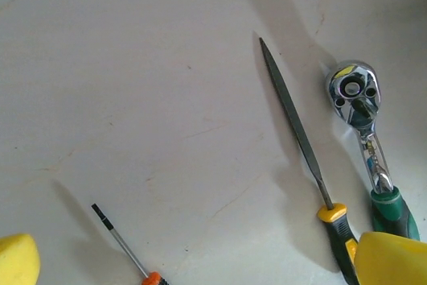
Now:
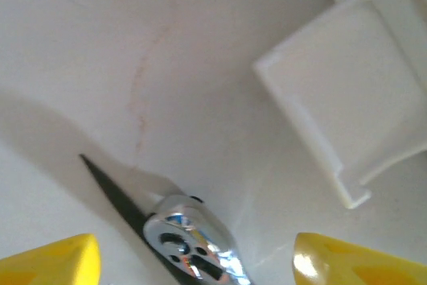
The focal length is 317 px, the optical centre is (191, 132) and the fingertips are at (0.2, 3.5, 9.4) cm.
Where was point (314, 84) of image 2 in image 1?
out of view
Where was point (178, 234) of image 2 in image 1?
[361, 75]
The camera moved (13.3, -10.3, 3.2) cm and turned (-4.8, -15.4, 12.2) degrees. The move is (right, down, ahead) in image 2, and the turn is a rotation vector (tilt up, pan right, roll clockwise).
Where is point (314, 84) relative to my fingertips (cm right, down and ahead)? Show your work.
Match in image 1: out of view, so can't triangulate
Estimated depth: about 8.1 cm
Right of the camera = (x - centre x) * depth / focal length = (314 - 191) * 8.1 / 317 = 3.1 cm
Down from the camera = (y - centre y) * depth / focal length = (84 - 132) * 8.1 / 317 = -1.2 cm
From the fingertips = (right, down, depth) - fingertips = (3.1, -1.2, 8.1) - (0.2, 3.5, 9.4) = (2.9, -4.7, -1.3) cm
Between the fingers? no
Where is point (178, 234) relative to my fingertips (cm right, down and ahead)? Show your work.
Match in image 1: (361, 75)
Lens distortion: small
Corrected for the turn = (361, 75) rotated by (4.8, 15.4, -12.2) degrees = (474, -22)
Parallax in x = 474 - 178 = 296 px
Pixels from centre = 474 - 191 = 283 px
Depth = (focal length * move right - pixels from centre * move ahead) / parallax = (317 * 13.3 - 283 * 3.2) / 296 = (4216.1 - 905.6) / 296 = 3310.5 / 296 = 11.2 cm
Right of the camera = (x - centre x) * depth / focal length = (178 - 191) * 11.2 / 317 = -0.5 cm
Down from the camera = (y - centre y) * depth / focal length = (234 - 132) * 11.2 / 317 = 3.6 cm
From the fingertips = (right, down, depth) - fingertips = (-0.5, 3.6, 11.2) - (0.2, 3.5, 9.4) = (-0.7, 0.1, 1.8) cm
Between the fingers? no
